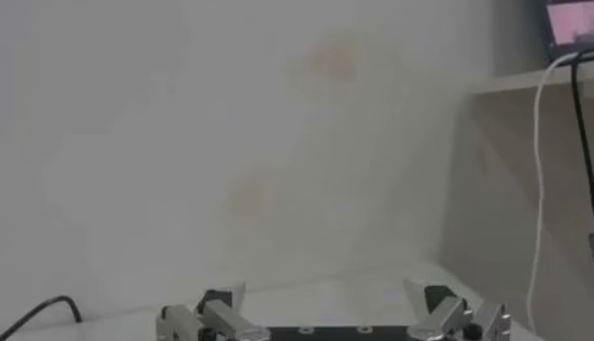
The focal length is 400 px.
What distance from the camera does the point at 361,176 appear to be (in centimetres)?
59.3

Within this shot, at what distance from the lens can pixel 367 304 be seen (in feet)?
1.624

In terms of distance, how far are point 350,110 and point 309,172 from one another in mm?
106

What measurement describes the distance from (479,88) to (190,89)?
40.5cm

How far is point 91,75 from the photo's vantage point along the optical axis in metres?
0.532

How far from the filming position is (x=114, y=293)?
1.842 ft

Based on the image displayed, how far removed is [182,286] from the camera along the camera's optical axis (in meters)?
0.574

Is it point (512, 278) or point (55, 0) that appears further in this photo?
point (512, 278)

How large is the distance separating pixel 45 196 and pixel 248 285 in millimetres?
300

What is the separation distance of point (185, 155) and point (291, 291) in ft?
0.789

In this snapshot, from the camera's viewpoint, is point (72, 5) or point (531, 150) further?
point (531, 150)

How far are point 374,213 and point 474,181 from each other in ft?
0.547

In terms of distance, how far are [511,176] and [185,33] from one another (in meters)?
0.524

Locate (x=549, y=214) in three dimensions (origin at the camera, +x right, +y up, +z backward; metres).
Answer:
(0.401, -0.070, -0.622)

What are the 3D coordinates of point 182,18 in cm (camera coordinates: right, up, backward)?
(-14.8, 19.6, -53.9)

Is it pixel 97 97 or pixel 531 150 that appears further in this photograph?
pixel 531 150

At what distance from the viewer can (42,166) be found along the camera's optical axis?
540 millimetres

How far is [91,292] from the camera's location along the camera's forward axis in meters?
0.557

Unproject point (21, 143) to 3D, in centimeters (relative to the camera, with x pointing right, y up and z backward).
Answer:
(-36.2, 3.5, -53.7)

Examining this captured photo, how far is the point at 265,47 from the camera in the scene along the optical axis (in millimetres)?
555

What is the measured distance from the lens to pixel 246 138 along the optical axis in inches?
22.22
